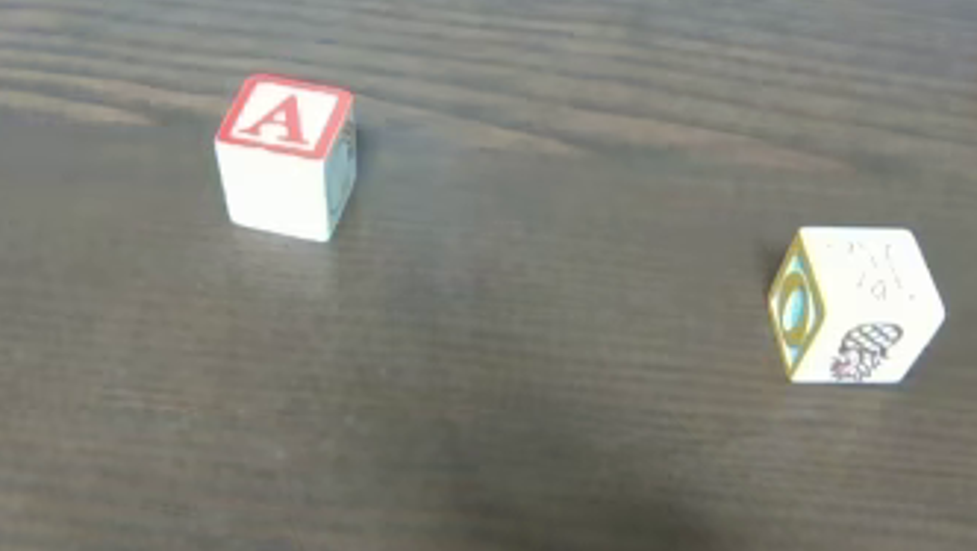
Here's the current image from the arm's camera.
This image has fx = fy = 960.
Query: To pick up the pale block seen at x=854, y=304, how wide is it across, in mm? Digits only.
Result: 43
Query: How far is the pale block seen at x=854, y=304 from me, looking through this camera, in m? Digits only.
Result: 0.230
